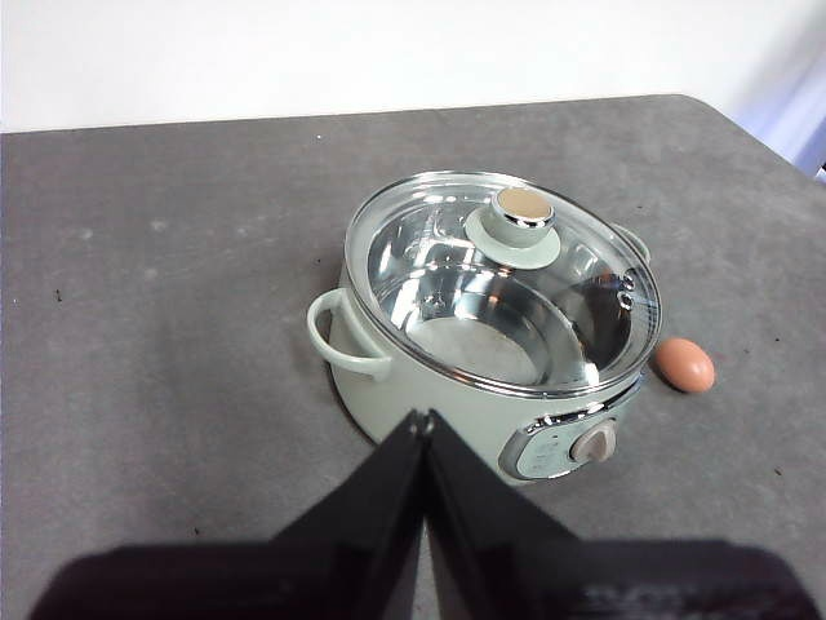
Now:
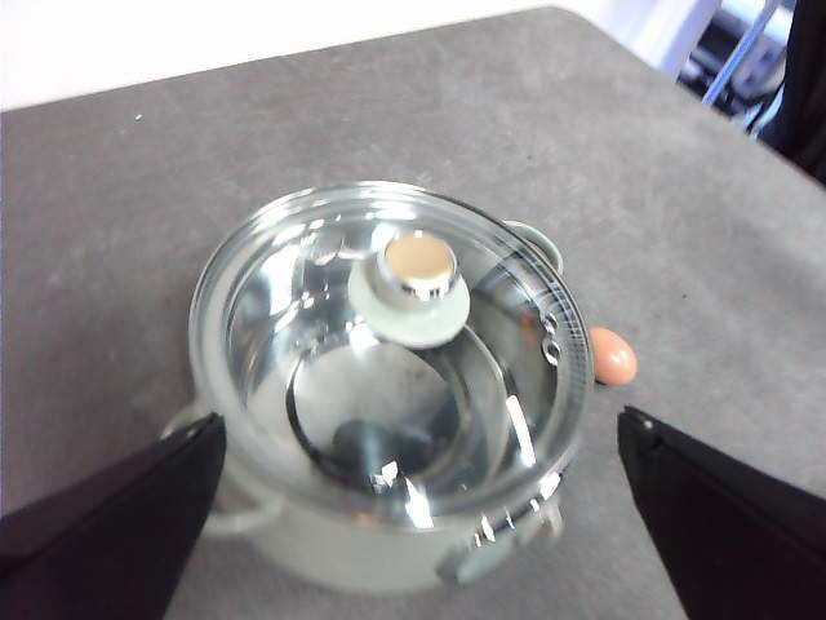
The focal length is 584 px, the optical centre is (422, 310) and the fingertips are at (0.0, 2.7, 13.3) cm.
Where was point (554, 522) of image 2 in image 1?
[608, 439]
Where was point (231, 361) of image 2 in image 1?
[372, 273]
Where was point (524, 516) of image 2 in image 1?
[582, 417]
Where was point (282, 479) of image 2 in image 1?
[396, 337]
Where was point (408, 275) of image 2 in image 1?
[514, 213]
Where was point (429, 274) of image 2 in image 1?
[530, 216]
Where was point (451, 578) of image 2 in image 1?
[513, 470]
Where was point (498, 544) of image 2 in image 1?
[556, 438]
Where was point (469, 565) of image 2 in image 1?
[529, 455]
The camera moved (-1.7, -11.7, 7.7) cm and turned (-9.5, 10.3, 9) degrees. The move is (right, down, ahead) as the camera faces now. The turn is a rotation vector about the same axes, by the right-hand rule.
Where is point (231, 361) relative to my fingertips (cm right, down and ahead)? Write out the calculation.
In image 1: (372, 273)
Lens distortion: small
With the camera's turn undone = (372, 273) rotated by (9.5, -10.3, -9) degrees = (248, 188)
Shift in y = 188 - 361 = -173 px
Pixels from centre = 188 - 310 = -122 px
Depth = (focal length * move down - pixels from centre * move ahead) / shift = (584 * (-11.7) - (-122) * 7.7) / (-173) = (-6832.8 - (-939.4)) / (-173) = -5893.4 / (-173) = 34.1 cm
Right of the camera = (x - centre x) * depth / focal length = (231 - 422) * 34.1 / 584 = -11.2 cm
Down from the camera = (y - centre y) * depth / focal length = (361 - 310) * 34.1 / 584 = 3.0 cm
From the fingertips = (right, down, depth) - fingertips = (-11.2, 3.0, 34.1) - (0.0, 2.7, 13.3) = (-11.2, 0.3, 20.8) cm
If I closed now, would that point be between the fingertips? no
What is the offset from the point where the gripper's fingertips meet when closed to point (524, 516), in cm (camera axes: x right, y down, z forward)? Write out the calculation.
In image 1: (582, 417)
Lens distortion: small
With the camera's turn undone = (582, 417) rotated by (9.5, -10.3, -9) degrees = (479, 300)
Shift in y = 300 - 516 = -216 px
Pixels from centre = 300 - 310 = -10 px
Depth = (focal length * move down - pixels from centre * move ahead) / shift = (584 * (-11.7) - (-10) * 7.7) / (-216) = (-6832.8 - (-77)) / (-216) = -6755.8 / (-216) = 31.3 cm
Right of the camera = (x - centre x) * depth / focal length = (524 - 422) * 31.3 / 584 = 5.5 cm
Down from the camera = (y - centre y) * depth / focal length = (516 - 310) * 31.3 / 584 = 11.0 cm
From the fingertips = (right, down, depth) - fingertips = (5.5, 11.0, 31.3) - (0.0, 2.7, 13.3) = (5.5, 8.3, 18.0) cm
If I closed now, would that point be between the fingertips? no
